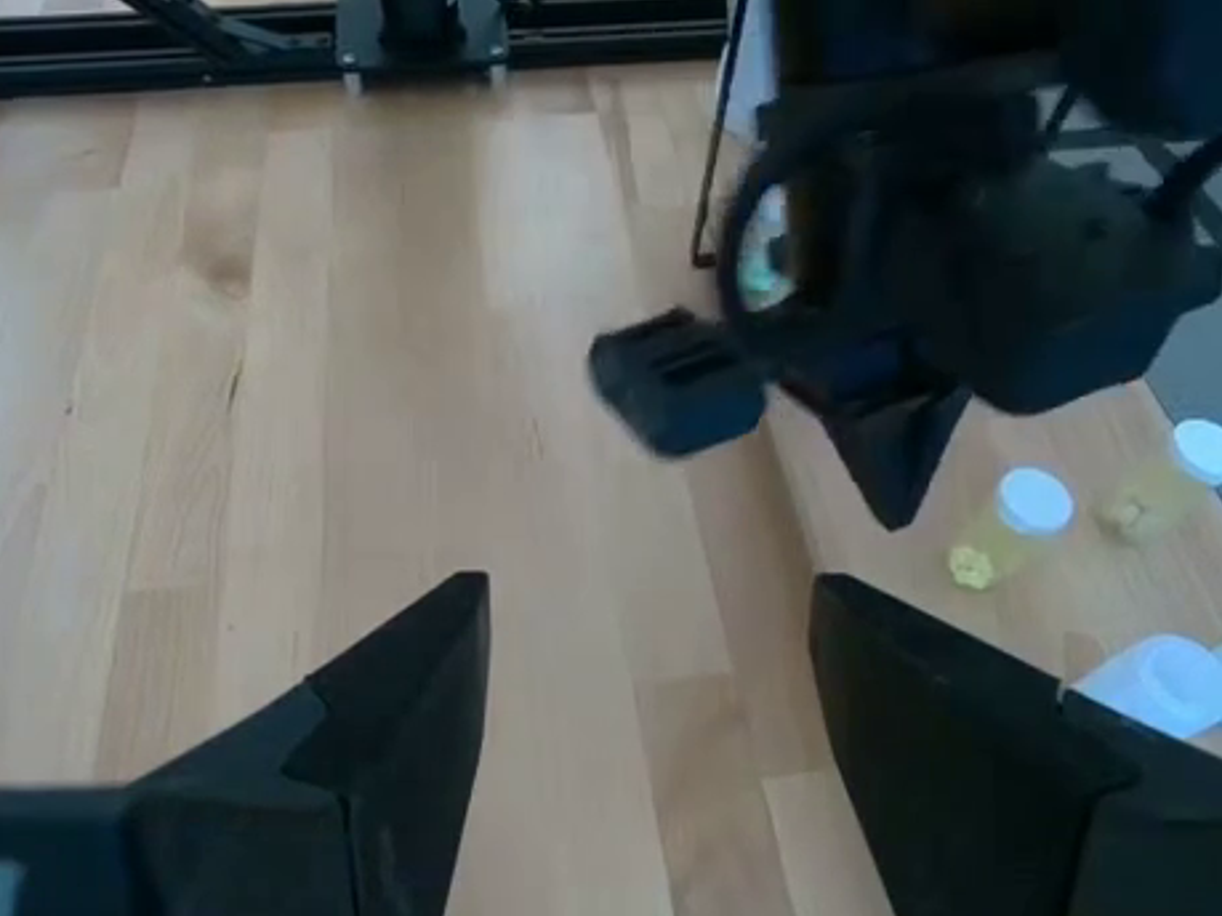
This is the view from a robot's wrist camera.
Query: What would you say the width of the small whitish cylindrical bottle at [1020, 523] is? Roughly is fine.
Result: About 25 mm.
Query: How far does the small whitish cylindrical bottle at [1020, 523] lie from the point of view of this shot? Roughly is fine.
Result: About 323 mm.
